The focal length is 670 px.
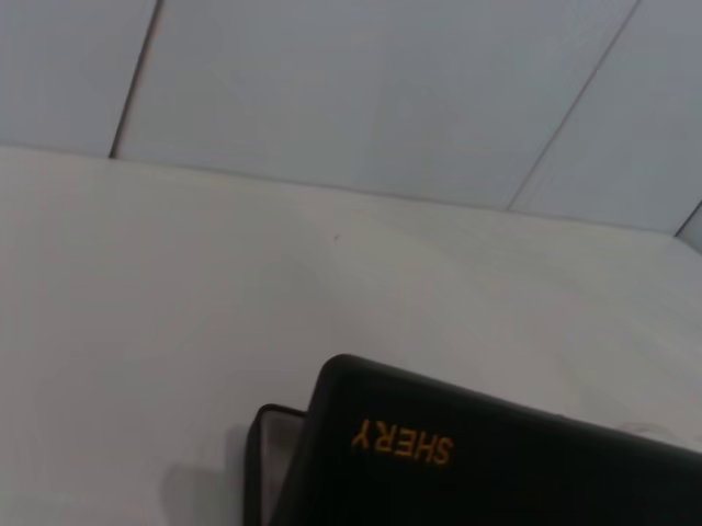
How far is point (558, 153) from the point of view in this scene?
0.60m

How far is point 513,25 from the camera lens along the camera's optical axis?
484mm

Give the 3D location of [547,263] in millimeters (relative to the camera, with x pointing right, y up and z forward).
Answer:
(178, 2, 585)

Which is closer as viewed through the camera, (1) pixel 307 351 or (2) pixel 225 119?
(1) pixel 307 351

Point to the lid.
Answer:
(494, 472)

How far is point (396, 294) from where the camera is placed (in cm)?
41.4

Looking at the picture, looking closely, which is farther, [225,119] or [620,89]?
[620,89]

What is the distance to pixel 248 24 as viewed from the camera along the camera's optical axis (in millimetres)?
398

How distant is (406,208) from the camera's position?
1.795ft

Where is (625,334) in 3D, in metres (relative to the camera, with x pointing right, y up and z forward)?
(0.219, -0.054, 0.523)

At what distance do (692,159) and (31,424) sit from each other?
0.71 metres

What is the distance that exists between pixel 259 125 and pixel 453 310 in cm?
17.7

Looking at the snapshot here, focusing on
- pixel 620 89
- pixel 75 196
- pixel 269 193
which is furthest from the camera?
pixel 620 89

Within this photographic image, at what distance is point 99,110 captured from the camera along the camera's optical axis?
39.2 centimetres

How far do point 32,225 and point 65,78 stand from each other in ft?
0.34

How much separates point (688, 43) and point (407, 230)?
1.043 ft

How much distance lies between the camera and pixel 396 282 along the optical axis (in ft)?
1.41

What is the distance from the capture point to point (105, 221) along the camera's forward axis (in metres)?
0.34
